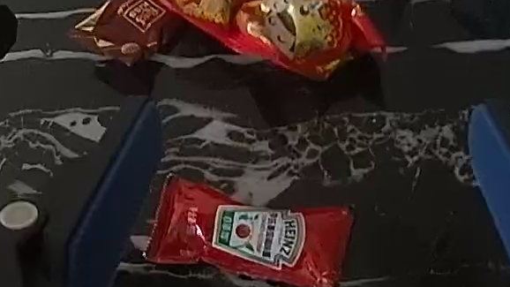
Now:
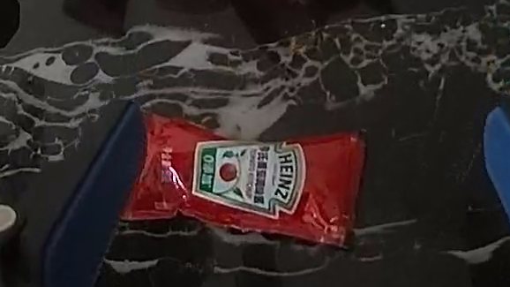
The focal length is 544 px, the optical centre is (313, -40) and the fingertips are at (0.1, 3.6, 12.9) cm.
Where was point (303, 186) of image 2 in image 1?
[303, 246]
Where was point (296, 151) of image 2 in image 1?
[298, 218]
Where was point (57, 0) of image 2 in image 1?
[91, 65]
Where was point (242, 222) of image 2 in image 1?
[251, 270]
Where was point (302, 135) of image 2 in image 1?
[303, 206]
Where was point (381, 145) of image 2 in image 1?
[366, 218]
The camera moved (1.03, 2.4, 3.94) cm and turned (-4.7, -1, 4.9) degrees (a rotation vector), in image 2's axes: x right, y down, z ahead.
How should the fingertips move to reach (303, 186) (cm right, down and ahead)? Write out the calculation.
In image 1: (303, 246)
Lens distortion: significant, but it mostly cancels in the depth
With the camera's turn undone = (303, 246) rotated by (4.7, 1, -4.9) degrees = (334, 191)
Disparity in x = 334 - 303 = 31 px
Pixels from centre = 334 - 313 = 21 px
Depth = (focal length * move right - pixels from centre * move ahead) / disparity = (544 * 1.03 - 21 * 3.94) / 31 = (560.32 - 82.74) / 31 = 477.58 / 31 = 15.4 cm
Right of the camera ~ -0.3 cm
Down from the camera ~ 6.8 cm
From the fingertips = (right, down, depth) - fingertips = (-0.3, 6.8, 15.4) - (0.1, 3.6, 12.9) = (-0.4, 3.2, 2.5) cm
Between the fingers? no
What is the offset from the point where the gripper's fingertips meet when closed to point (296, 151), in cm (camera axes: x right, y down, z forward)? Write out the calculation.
In image 1: (298, 218)
Lens distortion: too large to triangulate
Estimated depth ~ 15.0 cm
Right of the camera ~ -0.5 cm
Down from the camera ~ 5.5 cm
From the fingertips = (right, down, depth) - fingertips = (-0.5, 5.5, 15.0) - (0.1, 3.6, 12.9) = (-0.6, 1.9, 2.1) cm
Between the fingers? no
